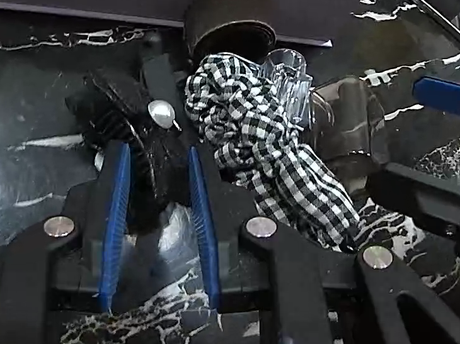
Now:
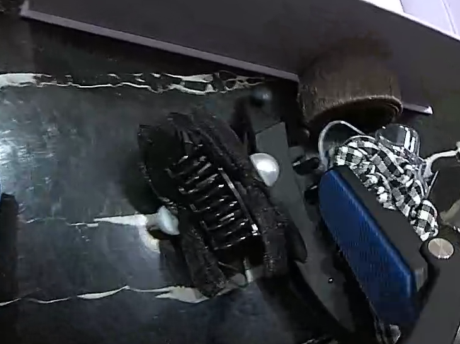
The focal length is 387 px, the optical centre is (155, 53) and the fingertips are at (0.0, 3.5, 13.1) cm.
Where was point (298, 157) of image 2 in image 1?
[181, 80]
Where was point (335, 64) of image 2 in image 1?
[209, 3]
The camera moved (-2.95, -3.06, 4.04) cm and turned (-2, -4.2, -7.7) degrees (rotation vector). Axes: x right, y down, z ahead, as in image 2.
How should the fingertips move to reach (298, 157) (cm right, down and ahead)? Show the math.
Match in image 1: (181, 80)
Lens distortion: too large to triangulate
Estimated depth ~ 13.5 cm
Right of the camera ~ 5.4 cm
Down from the camera ~ 3.9 cm
Offset = (right, down, depth) - fingertips = (5.4, 3.9, 13.5) - (0.0, 3.5, 13.1) = (5.4, 0.4, 0.4) cm
Would the fingertips close on that exact spot? no
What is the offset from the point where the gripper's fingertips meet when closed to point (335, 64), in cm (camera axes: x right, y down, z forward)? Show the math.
Match in image 1: (209, 3)
Lens distortion: too large to triangulate
Estimated depth ~ 14.3 cm
Right of the camera ~ 7.2 cm
Down from the camera ~ 0.4 cm
Offset = (right, down, depth) - fingertips = (7.2, 0.4, 14.3) - (0.0, 3.5, 13.1) = (7.2, -3.1, 1.2) cm
Would the fingertips close on that exact spot? no
